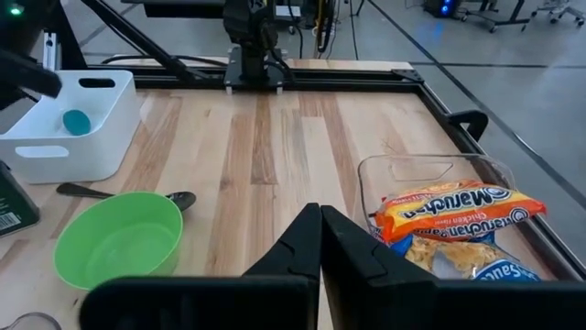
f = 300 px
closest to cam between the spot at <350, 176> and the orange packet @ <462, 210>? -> orange packet @ <462, 210>
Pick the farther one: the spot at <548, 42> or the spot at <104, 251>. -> spot at <548, 42>
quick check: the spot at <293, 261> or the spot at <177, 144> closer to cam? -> spot at <293, 261>
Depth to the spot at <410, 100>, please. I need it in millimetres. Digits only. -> 649
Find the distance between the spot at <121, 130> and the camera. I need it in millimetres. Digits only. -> 444
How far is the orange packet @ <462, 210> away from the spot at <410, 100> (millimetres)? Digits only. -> 435
